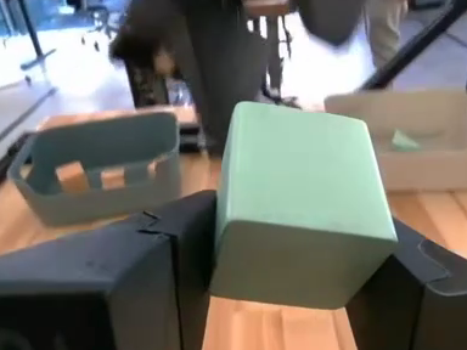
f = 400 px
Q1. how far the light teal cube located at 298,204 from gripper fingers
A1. 38 mm in a straight line.

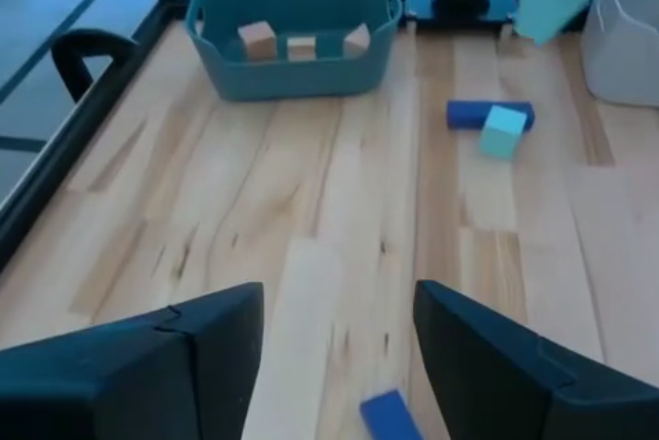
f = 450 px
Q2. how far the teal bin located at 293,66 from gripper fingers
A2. 360 mm in a straight line.

